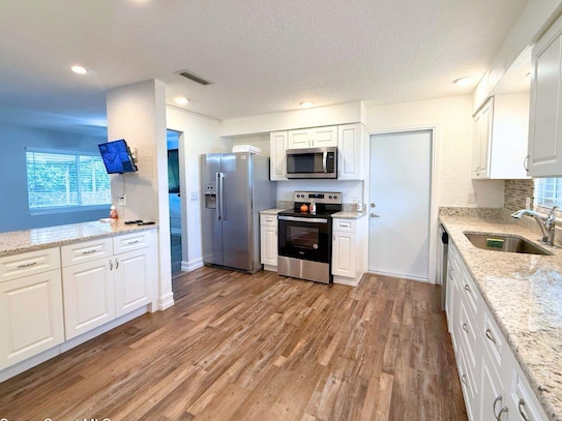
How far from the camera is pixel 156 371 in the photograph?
197 centimetres

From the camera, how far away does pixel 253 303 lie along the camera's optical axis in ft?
9.85

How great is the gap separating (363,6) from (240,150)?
2.64 m

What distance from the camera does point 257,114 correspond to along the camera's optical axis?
4102 millimetres

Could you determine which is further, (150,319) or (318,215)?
(318,215)

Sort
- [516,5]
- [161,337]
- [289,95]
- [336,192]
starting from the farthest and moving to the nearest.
[336,192] > [289,95] > [161,337] > [516,5]

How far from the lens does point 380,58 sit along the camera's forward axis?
7.14ft

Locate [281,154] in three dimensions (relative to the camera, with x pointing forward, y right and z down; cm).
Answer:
(403, 0, -88)

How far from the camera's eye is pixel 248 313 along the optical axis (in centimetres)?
277

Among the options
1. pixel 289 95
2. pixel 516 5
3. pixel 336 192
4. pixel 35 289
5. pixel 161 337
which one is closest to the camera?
pixel 516 5

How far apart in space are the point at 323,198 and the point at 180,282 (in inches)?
93.3

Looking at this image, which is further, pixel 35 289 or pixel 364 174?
pixel 364 174

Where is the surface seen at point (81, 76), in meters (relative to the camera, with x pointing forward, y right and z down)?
(2.58, -1.99, -1.35)

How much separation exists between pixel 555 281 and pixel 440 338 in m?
1.34

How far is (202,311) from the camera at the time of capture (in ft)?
9.29

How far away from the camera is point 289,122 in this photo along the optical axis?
3899 mm

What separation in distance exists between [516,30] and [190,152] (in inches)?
148

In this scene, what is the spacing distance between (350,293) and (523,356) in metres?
2.61

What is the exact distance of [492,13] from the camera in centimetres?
158

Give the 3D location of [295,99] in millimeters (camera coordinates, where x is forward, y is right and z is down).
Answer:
(3322, 190, -1440)

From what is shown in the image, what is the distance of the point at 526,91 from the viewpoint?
6.98ft

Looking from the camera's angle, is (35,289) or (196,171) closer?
(35,289)

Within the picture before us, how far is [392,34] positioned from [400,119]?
183 cm
